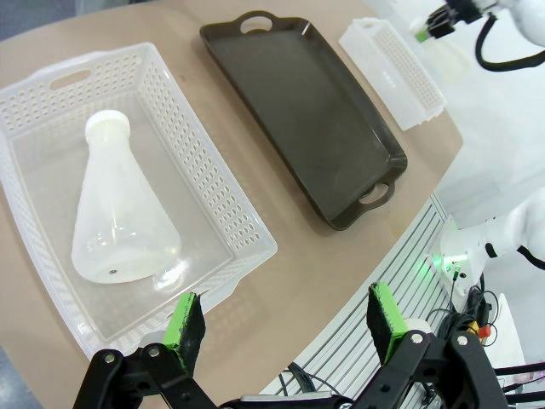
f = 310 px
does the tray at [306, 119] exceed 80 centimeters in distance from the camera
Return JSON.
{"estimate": false}
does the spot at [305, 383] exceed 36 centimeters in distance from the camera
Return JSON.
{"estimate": true}
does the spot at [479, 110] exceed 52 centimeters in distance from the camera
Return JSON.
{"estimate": true}
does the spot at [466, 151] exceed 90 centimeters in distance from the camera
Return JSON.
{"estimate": true}
